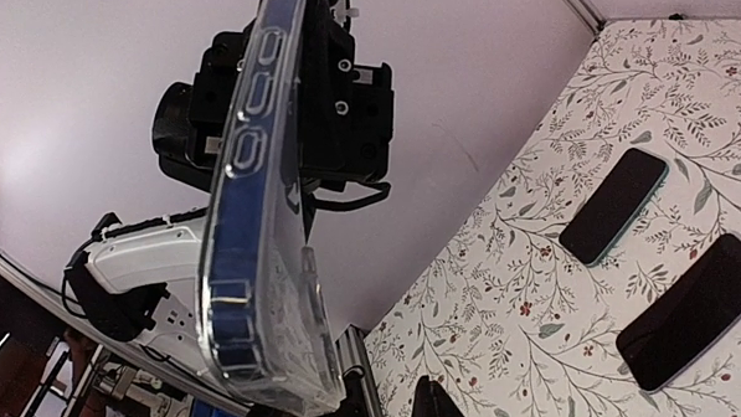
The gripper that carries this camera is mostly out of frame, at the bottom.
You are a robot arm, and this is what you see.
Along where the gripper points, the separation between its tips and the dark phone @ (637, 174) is 29.8 cm.
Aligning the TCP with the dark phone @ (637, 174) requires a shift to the right.
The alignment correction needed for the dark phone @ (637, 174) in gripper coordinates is 32.3 cm right and 6.8 cm down.
